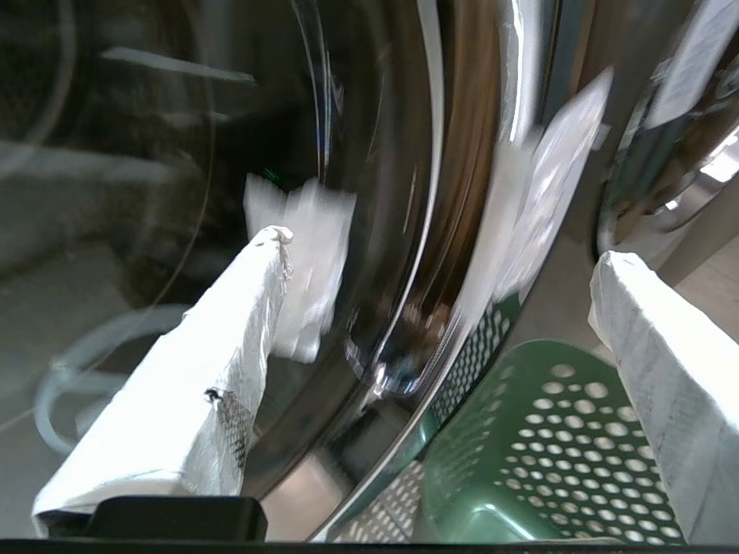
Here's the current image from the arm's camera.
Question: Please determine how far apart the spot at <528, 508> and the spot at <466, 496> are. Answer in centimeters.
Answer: 8.5cm

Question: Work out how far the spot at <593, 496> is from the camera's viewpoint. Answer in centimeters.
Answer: 57.7cm

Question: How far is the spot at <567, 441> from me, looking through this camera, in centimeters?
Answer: 56.5cm

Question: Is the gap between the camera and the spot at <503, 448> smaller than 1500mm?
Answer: yes

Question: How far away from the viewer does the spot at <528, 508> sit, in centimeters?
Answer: 65.2cm

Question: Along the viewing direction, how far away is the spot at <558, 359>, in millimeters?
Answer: 521mm

